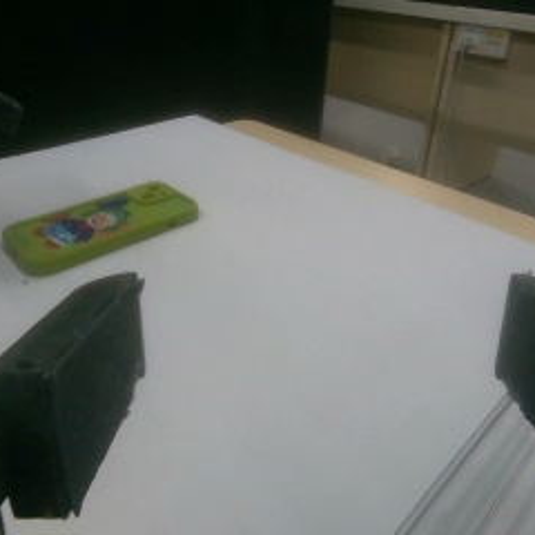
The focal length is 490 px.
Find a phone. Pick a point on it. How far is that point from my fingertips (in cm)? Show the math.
Where the fingertips would meet: at (317, 296), depth ≈ 11.2 cm
Phone: at (67, 237), depth ≈ 38.4 cm
Ahead = object depth − fingertip depth = 38.4 − 11.2 = 27.2 cm
Right of the fingertips ≈ -17.6 cm
Down from the fingertips ≈ -3.1 cm
Total distance = √(ahead² + right² + down²) = √(27.2² + (-17.6)² + (-3.1)²) = 32.5 cm
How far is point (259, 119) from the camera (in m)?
1.689
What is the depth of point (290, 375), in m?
0.279
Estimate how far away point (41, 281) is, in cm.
35.0
